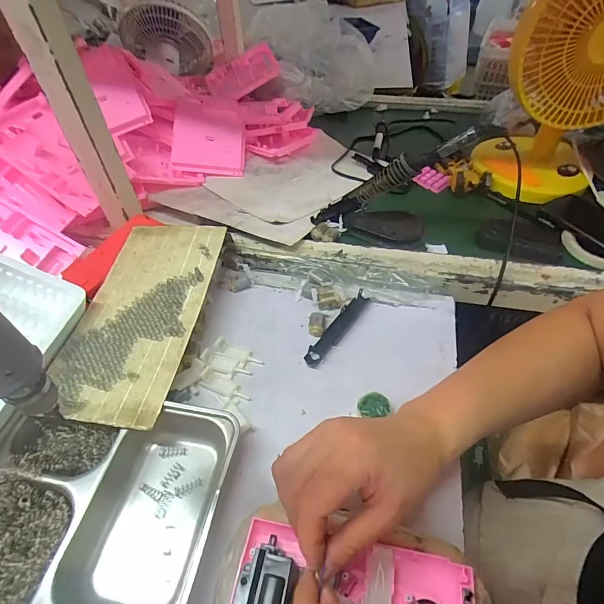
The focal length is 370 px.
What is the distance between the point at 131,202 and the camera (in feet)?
1.753

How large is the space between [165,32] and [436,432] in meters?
1.070

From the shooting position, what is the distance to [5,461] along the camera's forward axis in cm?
32.6

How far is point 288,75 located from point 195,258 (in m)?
0.565

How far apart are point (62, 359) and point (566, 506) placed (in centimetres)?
54.5

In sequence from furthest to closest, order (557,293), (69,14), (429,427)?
(69,14) → (557,293) → (429,427)

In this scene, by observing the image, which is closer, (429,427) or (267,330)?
(429,427)

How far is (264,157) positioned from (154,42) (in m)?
0.527

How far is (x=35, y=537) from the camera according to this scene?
29.9 centimetres

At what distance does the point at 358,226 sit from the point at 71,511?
47.3cm

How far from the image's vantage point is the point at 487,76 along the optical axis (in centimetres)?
202.8

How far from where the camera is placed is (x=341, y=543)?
0.233 meters

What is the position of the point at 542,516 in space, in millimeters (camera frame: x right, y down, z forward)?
(246, 219, 382)

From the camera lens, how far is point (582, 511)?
1.210 feet

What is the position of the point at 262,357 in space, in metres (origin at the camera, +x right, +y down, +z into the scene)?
(-0.047, 0.065, 0.437)

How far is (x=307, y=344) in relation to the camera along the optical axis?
1.470ft

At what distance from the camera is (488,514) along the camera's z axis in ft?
1.327

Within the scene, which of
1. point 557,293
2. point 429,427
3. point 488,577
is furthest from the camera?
point 557,293

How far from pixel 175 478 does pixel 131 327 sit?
167mm

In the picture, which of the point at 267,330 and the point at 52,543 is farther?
the point at 267,330

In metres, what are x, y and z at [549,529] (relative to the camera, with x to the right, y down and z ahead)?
(0.242, 0.223, 0.365)

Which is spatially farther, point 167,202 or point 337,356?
point 167,202

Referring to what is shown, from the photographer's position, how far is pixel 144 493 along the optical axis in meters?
0.342
